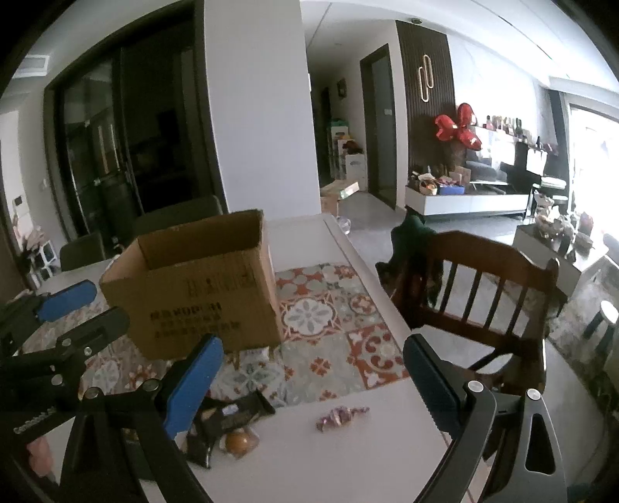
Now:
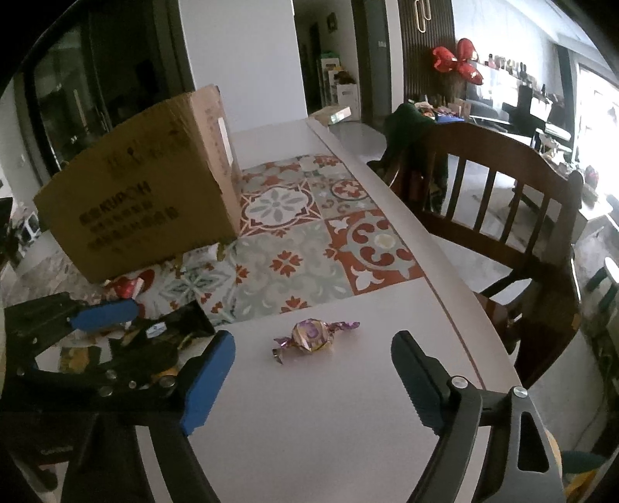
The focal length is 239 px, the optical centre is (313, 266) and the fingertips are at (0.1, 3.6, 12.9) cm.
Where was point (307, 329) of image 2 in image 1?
[339, 412]
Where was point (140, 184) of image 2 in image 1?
[213, 304]
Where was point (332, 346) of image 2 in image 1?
[352, 422]
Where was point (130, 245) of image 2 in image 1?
[192, 338]
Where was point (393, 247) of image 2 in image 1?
[393, 355]
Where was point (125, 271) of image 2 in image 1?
[183, 355]
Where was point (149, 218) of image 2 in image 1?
[216, 326]
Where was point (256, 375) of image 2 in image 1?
[306, 439]
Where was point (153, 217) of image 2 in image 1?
[219, 325]
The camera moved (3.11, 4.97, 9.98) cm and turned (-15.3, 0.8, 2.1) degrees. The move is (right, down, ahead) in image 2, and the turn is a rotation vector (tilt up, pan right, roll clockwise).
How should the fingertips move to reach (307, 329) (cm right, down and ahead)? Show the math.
In image 1: (339, 412)
Lens distortion: too large to triangulate
Depth ≈ 14.2 cm
Right of the camera = (x - centre x) × depth / focal length = (307 - 313) × 14.2 / 239 = -0.4 cm
Down from the camera = (y - centre y) × depth / focal length = (329 - 266) × 14.2 / 239 = 3.7 cm
Offset = (right, down, depth) - fingertips = (-0.4, 3.7, 14.2) - (0.1, 3.6, 12.9) = (-0.5, 0.1, 1.3) cm
Would closing now pinch that exact spot? maybe
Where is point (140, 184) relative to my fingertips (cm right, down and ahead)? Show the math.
In image 1: (213, 304)
Lens distortion: too large to triangulate
Depth ≈ 15.7 cm
Right of the camera ≈ -14.9 cm
Down from the camera ≈ -7.0 cm
Offset = (right, down, depth) - fingertips = (-14.9, -7.0, 15.7) - (0.1, 3.6, 12.9) = (-15.0, -10.6, 2.8) cm
Would closing now pinch that exact spot? no
